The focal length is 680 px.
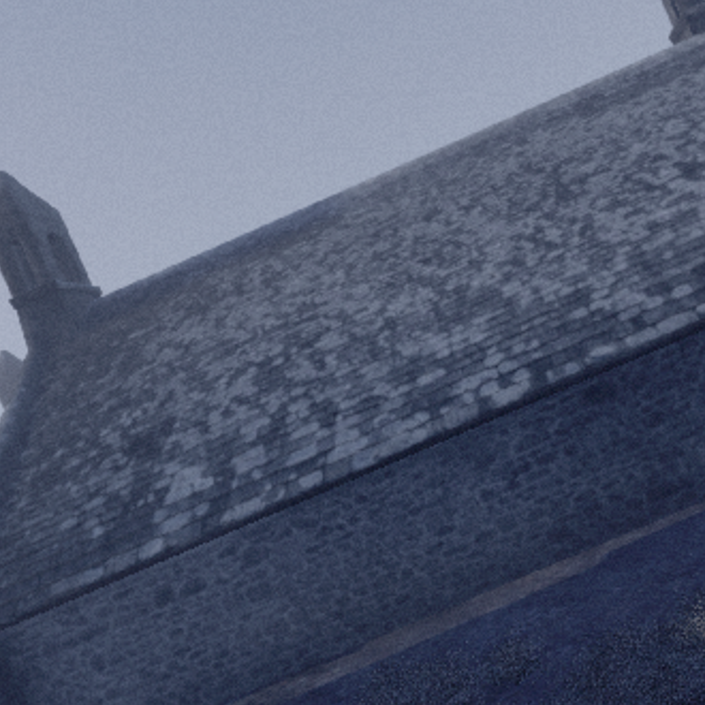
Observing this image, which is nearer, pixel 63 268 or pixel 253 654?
pixel 253 654

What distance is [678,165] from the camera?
13.5 metres

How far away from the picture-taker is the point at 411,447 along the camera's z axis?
11609mm

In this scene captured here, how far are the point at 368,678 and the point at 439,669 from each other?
1955 mm

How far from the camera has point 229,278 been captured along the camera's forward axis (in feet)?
58.8

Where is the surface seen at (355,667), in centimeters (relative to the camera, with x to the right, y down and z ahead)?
(11, 509, 1113)

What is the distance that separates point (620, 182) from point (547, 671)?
10258mm

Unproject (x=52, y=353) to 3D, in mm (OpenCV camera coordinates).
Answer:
(-7306, 49, 18953)

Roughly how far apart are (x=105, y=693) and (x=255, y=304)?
27.0 feet

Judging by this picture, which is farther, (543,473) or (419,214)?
(419,214)

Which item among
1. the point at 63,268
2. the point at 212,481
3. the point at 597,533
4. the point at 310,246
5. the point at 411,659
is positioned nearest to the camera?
the point at 411,659

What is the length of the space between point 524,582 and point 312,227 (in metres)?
10.6

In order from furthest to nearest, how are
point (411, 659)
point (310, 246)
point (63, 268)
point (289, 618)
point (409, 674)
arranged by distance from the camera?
point (63, 268)
point (310, 246)
point (289, 618)
point (411, 659)
point (409, 674)

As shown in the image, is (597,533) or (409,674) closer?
(409,674)

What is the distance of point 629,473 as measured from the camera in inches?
433

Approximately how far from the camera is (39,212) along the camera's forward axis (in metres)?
20.1

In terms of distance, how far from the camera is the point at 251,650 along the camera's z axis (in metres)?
12.5

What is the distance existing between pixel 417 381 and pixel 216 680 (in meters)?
6.32

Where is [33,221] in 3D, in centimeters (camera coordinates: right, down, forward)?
(-802, -338, 1969)

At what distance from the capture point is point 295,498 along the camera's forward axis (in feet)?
39.6

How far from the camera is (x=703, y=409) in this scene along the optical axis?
10.7 metres

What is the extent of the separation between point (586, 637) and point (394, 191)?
12689 millimetres

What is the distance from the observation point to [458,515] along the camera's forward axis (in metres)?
11.7
